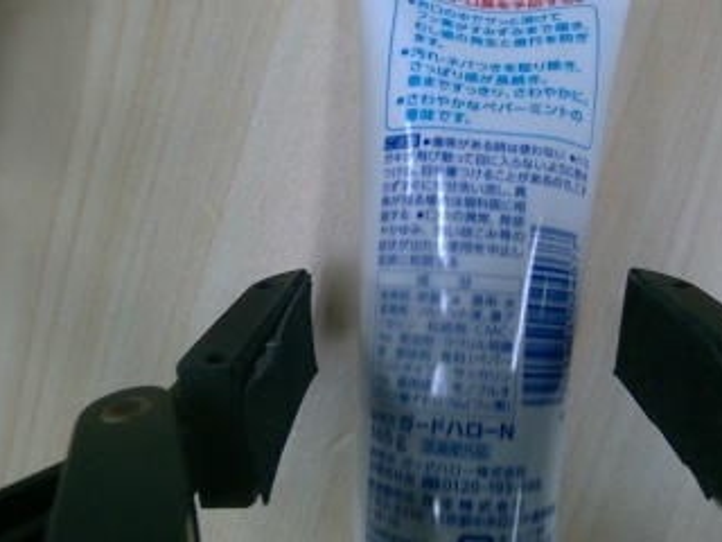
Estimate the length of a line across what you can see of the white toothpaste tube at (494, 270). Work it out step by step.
Actual size ≈ 4.1 cm
Endpoints: (364, 269), (578, 271)
Apparent size = sqrt((578 - 364)^2 + (271 - 269)^2) = 214 px
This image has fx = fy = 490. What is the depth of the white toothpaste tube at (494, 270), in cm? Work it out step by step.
Distance = focal length * actual size / apparent size = 490 * 4.1 / 214 = 9.4 cm
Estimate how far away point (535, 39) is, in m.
0.100
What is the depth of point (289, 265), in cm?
12.1
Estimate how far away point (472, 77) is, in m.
0.097
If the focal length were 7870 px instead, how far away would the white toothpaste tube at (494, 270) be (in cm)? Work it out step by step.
Distance = focal length * actual size / apparent size = 7870 * 4.1 / 214 = 150.8 cm
